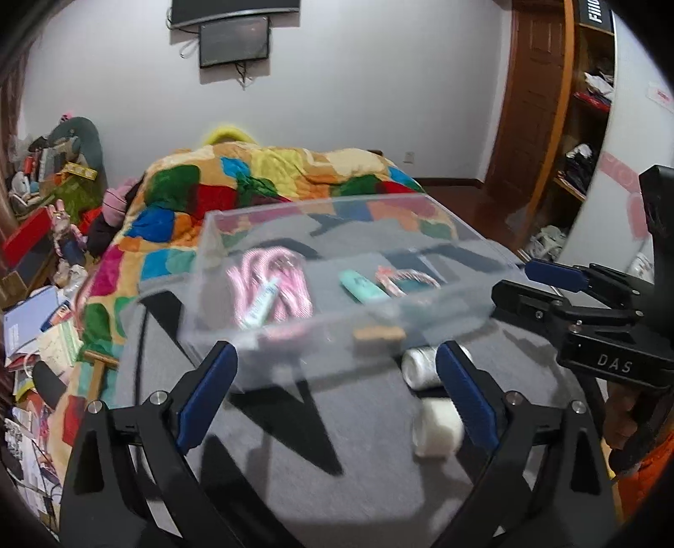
depth reading for the spot at (296, 110) (centimetres): 137
the spot at (275, 65) depth estimate (centimetres): 112
the spot at (152, 246) z distance from camera (centimetres): 46
camera range to the spot at (312, 442) (centimetres): 15
distance camera to the spot at (427, 190) (centimetres): 201
the spot at (406, 88) camera depth (centimetres): 143
Euclidean distance the spot at (296, 110) to the spot at (447, 452) (centimetres): 171
the spot at (447, 452) z-depth (centimetres): 12
